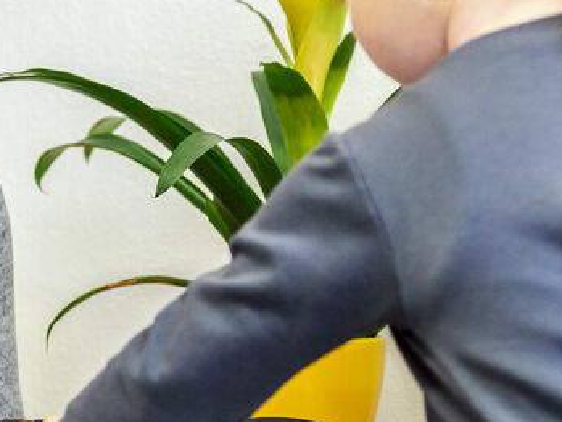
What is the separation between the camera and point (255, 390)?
846 mm

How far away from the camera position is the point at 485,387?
81cm

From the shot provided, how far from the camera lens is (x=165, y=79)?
7.19 feet

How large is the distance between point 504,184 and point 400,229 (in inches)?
2.2

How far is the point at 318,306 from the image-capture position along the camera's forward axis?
0.81 m

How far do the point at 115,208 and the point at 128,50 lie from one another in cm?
21

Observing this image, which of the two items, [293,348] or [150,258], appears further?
[150,258]

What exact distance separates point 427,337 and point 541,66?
148mm

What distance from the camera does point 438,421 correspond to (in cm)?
88

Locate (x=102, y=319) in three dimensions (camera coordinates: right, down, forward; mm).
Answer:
(-244, 148, 2279)

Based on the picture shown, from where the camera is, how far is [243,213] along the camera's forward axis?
171 cm

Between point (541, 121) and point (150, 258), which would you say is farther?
point (150, 258)

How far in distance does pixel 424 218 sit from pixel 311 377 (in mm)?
787

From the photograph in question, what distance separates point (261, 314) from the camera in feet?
2.70

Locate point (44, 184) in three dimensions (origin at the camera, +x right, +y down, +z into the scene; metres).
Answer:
(-0.34, -0.04, 2.37)

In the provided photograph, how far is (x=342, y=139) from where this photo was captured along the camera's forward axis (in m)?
0.83

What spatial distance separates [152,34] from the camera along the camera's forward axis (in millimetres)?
2212

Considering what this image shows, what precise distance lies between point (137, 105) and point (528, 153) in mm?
939

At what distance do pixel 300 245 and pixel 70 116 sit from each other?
160cm

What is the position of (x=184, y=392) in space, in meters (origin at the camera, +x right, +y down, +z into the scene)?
(-0.05, 0.09, 0.84)
